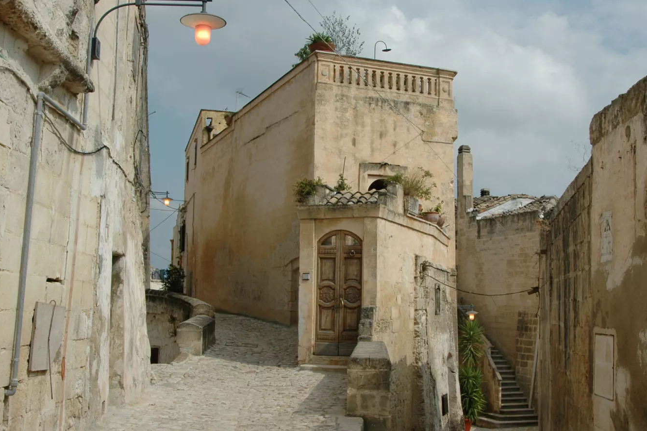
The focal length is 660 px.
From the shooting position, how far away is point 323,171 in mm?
16708

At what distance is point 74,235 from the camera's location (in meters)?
6.47

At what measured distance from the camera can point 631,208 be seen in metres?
5.63

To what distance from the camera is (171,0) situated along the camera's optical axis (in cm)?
729

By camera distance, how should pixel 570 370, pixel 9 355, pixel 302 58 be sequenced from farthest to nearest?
pixel 302 58 > pixel 570 370 > pixel 9 355

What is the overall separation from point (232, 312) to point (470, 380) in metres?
7.58

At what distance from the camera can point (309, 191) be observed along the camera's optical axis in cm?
1257

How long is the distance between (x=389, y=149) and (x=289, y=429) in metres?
11.0

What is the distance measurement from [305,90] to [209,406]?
34.0 feet

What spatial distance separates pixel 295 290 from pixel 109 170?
9.82 m

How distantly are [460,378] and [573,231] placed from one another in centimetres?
1191

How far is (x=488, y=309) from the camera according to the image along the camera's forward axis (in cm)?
2278

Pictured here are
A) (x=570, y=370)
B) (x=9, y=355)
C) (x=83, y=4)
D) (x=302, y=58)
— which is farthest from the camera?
(x=302, y=58)

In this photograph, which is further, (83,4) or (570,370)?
(570,370)

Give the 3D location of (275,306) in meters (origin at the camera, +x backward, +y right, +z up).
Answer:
(-17.86, -1.28, -2.44)

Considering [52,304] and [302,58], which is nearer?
[52,304]

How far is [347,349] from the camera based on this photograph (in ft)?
38.5

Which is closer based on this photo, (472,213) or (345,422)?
(345,422)

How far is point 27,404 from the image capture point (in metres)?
5.31

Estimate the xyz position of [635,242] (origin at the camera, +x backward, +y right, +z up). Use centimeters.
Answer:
(-550, 261, -23)

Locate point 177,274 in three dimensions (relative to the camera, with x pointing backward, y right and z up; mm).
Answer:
(-24814, -5423, -2218)

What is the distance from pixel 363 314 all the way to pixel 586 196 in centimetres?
498

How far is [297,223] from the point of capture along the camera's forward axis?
1700 cm
